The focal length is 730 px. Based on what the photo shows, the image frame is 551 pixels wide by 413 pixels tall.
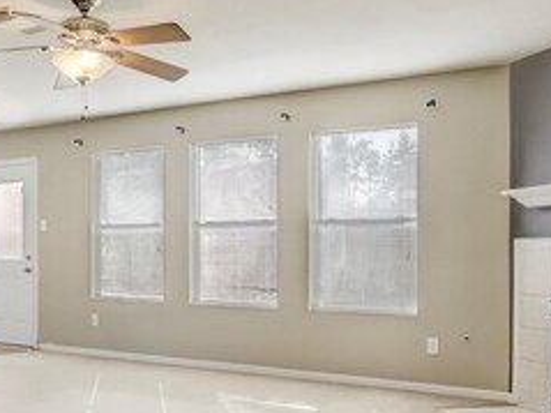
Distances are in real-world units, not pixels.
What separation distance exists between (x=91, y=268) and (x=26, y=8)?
388cm

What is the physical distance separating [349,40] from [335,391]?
8.57ft

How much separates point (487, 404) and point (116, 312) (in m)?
3.53

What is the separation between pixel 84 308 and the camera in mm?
7445

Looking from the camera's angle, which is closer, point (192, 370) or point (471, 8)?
point (471, 8)

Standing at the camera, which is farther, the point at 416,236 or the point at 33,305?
the point at 33,305

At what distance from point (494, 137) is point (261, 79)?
5.79ft

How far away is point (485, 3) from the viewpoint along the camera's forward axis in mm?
4502

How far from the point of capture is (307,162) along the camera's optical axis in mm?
6450

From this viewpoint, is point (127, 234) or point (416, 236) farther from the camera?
point (127, 234)

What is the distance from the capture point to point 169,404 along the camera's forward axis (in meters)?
5.08

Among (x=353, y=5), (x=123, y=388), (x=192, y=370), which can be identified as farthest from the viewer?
(x=192, y=370)

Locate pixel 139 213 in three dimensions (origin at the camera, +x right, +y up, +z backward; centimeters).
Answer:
(-137, -7, -725)

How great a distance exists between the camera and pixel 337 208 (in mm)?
6372

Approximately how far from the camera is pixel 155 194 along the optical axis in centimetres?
719

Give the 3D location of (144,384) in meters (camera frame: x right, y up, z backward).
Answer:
(-1.08, -1.46, -5.85)

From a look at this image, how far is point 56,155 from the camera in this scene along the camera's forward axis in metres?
7.69

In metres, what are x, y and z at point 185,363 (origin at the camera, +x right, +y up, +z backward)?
(-0.86, -1.49, -6.86)

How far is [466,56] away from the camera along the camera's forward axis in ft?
18.5

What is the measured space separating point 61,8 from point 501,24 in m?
2.65

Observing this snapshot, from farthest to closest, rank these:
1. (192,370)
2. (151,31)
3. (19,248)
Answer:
(19,248) → (192,370) → (151,31)

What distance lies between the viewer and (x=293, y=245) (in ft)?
21.2

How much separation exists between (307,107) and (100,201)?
2400mm
